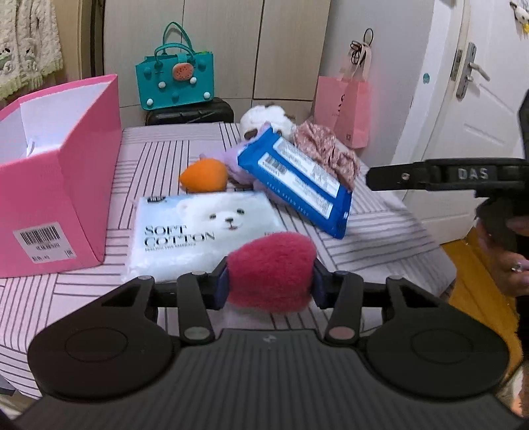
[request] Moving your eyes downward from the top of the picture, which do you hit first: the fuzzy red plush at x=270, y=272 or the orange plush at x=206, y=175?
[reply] the orange plush
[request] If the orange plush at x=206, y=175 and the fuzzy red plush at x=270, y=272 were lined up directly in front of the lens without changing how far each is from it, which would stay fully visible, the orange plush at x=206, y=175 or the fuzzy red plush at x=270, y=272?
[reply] the fuzzy red plush
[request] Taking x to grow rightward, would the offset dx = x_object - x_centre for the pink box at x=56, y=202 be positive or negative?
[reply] negative
